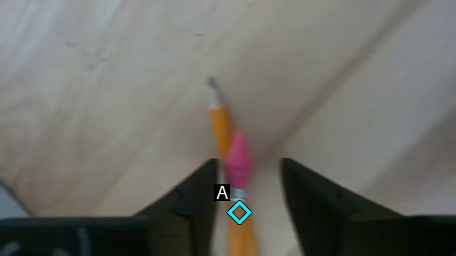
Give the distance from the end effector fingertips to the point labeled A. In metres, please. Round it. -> 0.02 meters
